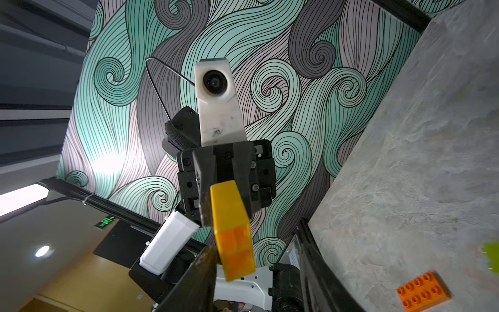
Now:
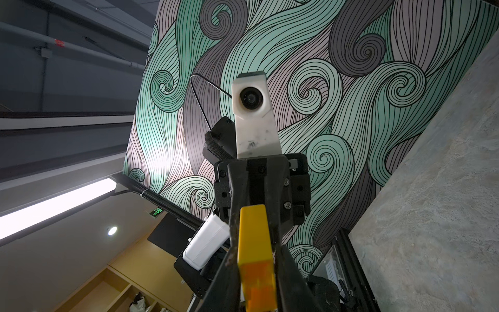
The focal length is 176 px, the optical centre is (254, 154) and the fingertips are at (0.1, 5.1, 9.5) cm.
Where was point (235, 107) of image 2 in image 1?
[198, 91]
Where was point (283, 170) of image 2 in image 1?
[250, 153]
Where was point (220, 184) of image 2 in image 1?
[184, 174]
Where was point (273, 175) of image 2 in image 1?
[241, 157]
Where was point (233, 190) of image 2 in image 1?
[200, 174]
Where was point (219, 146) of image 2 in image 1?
[181, 135]
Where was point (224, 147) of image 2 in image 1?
[186, 136]
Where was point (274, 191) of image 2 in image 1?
[243, 170]
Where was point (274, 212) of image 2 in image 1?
[244, 188]
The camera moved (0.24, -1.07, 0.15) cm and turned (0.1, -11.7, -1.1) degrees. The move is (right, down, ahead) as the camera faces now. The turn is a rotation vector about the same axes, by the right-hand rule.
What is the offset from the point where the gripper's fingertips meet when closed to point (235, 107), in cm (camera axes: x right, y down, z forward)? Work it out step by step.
In image 1: (198, 91)
Lens distortion: small, but non-square pixels can throw off triangulation
Estimated depth ~ 18.1 cm
Right of the camera ~ -1.9 cm
Down from the camera ~ -4.5 cm
From the fingertips = (right, down, depth) - fingertips = (-1.9, -4.5, 18.1) - (0.1, 5.1, 9.5) = (-2.0, -9.6, 8.6) cm
Between the fingers? no
